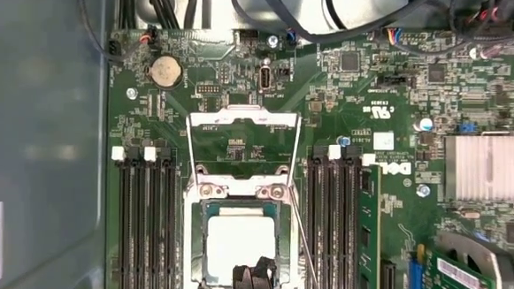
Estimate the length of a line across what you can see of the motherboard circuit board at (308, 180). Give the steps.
Actual size ≈ 23.1 cm
Edge pixels: (107, 179), (461, 181)
Apparent size = √((461 - 107)² + (181 - 179)²) = 354 px
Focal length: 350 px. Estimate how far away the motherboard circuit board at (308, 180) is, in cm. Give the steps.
Distance from the camera = focal length × actual size / apparent size = 350 × 23.1 / 354 = 22.8 cm
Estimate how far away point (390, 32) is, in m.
0.217
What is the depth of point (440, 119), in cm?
23.4
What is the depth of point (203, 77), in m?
0.238
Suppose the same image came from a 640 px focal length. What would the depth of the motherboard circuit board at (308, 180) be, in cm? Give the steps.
Distance from the camera = focal length × actual size / apparent size = 640 × 23.1 / 354 = 41.8 cm
